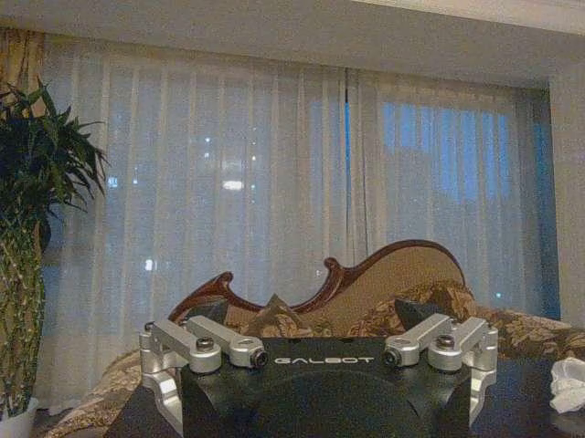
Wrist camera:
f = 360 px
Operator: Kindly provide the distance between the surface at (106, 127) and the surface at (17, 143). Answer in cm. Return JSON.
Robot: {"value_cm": 93.4}
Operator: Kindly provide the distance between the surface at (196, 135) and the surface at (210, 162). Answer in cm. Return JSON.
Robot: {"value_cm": 21.6}
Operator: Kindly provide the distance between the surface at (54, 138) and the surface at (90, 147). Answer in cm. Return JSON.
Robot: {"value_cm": 28.3}
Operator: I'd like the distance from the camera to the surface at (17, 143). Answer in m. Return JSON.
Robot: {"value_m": 1.525}
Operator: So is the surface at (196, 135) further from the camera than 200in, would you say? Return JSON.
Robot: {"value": false}
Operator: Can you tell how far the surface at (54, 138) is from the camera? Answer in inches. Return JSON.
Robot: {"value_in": 57.5}
